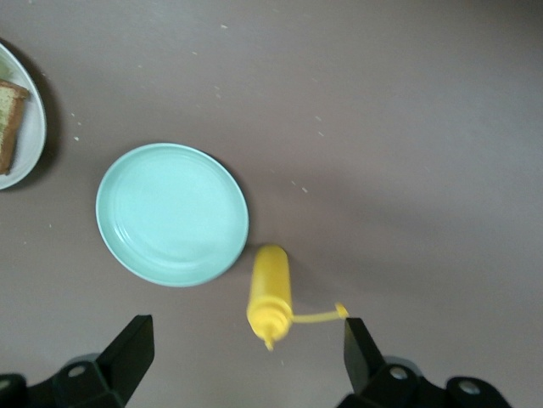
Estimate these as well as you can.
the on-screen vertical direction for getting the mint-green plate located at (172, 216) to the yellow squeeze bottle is down
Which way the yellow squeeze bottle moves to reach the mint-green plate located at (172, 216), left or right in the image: left.
